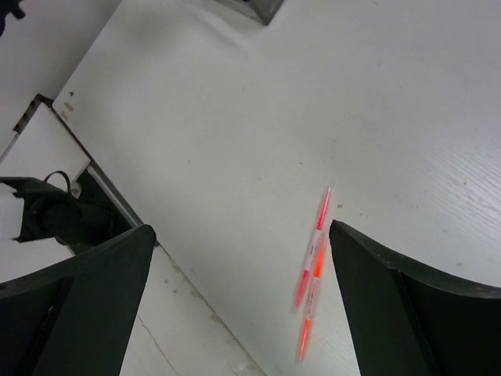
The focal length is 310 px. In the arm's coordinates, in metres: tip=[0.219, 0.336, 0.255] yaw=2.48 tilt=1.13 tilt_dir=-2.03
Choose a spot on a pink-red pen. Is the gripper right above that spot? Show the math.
Pink-red pen: pixel (311, 250)
Spot straight below the gripper: (324, 246)
Offset right in the image ~ -0.015 m
Offset up in the image ~ -0.004 m
Image right, in the arm's axes = (cos(yaw), sin(yaw)) = (cos(2.48), sin(2.48)) = (-0.789, 0.614)
Image up, in the arm's axes = (-sin(yaw), cos(yaw)) = (-0.614, -0.789)
Move = offset right * image right + offset up * image up = -0.015 * (-0.789, 0.614) + (-0.004) * (-0.614, -0.789) = (0.014, -0.006) m
New position = tip + move = (0.219, 0.336) + (0.014, -0.006) = (0.233, 0.330) m
Length of the move = sqrt(0.014**2 + (-0.006)**2) = 0.015 m
Lined up (within 0.02 m)? 0.015 < 0.02, so yes
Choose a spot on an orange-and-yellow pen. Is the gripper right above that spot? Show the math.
Orange-and-yellow pen: pixel (311, 301)
Spot straight below the gripper: (324, 246)
Offset right in the image ~ -0.018 m
Offset up in the image ~ -0.061 m
Image right, in the arm's axes = (cos(yaw), sin(yaw)) = (cos(2.48), sin(2.48)) = (-0.789, 0.614)
Image up, in the arm's axes = (-sin(yaw), cos(yaw)) = (-0.614, -0.789)
Move = offset right * image right + offset up * image up = -0.018 * (-0.789, 0.614) + (-0.061) * (-0.614, -0.789) = (0.052, 0.037) m
New position = tip + move = (0.219, 0.336) + (0.052, 0.037) = (0.271, 0.373) m
Length of the move = sqrt(0.052**2 + 0.037**2) = 0.064 m
Lined up (within 0.02 m)? 0.064 >= 0.02, so no
